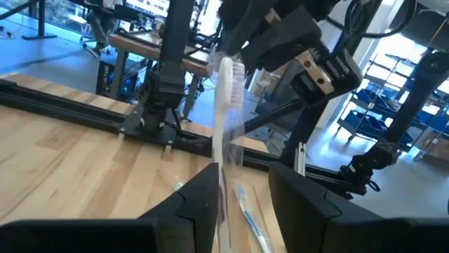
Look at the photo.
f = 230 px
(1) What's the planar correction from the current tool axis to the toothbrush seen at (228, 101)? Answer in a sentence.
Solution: 0.9 centimeters to the left and 2.5 centimeters up should do it.
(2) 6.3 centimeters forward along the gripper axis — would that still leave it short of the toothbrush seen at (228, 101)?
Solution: no
